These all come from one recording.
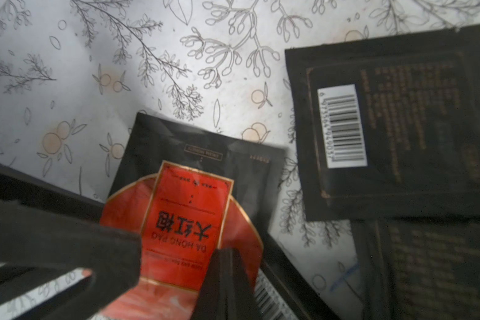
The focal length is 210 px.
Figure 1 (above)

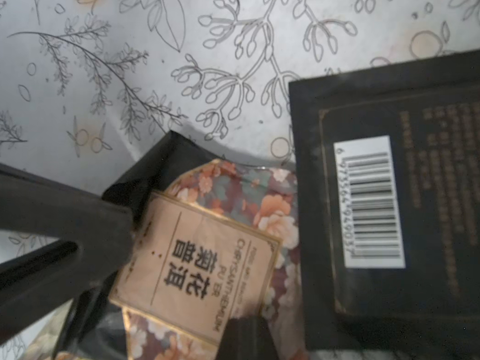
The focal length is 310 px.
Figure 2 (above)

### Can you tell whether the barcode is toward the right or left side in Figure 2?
right

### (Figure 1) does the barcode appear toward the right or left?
right

